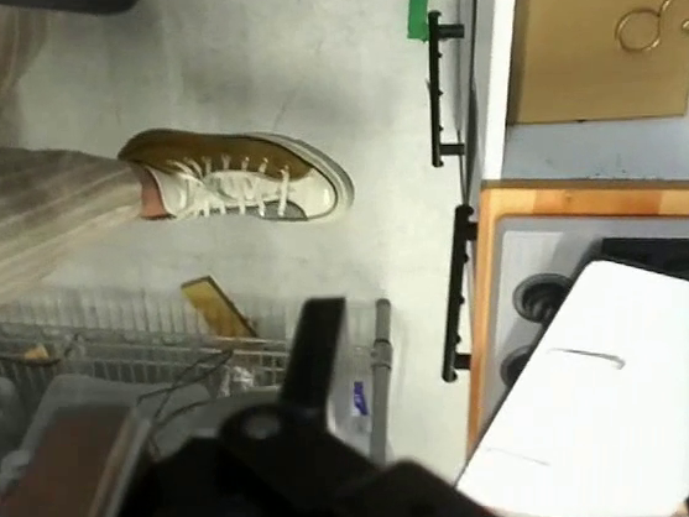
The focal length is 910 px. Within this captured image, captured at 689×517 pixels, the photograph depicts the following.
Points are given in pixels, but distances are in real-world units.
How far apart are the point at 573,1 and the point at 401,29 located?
63.2 centimetres

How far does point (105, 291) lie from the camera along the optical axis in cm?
159.6

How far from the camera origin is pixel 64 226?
2.665 ft

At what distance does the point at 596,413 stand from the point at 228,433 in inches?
25.89

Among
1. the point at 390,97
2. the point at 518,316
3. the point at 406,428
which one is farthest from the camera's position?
the point at 406,428

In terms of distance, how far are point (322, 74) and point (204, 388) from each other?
0.532 m

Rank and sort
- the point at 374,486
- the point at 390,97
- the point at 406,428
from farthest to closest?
the point at 406,428, the point at 390,97, the point at 374,486

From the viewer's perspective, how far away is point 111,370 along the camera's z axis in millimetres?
1486

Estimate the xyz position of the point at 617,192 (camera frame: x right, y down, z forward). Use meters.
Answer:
(0.195, -0.047, 0.629)

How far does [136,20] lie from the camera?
4.173 feet

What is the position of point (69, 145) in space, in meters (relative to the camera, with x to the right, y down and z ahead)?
(-0.410, -0.173, 1.425)

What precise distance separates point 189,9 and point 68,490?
3.983 feet

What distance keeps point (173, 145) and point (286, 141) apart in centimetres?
12.9

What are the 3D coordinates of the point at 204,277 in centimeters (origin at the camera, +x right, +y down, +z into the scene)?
(-23.0, 3.1, 156.2)

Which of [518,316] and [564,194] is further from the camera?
[518,316]

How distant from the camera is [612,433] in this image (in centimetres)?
74.3

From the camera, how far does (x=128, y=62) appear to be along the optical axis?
131.5cm

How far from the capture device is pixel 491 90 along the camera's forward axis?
601mm

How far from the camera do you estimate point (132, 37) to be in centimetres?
129.0

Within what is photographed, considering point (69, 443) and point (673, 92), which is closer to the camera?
point (69, 443)

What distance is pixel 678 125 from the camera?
2.259 ft
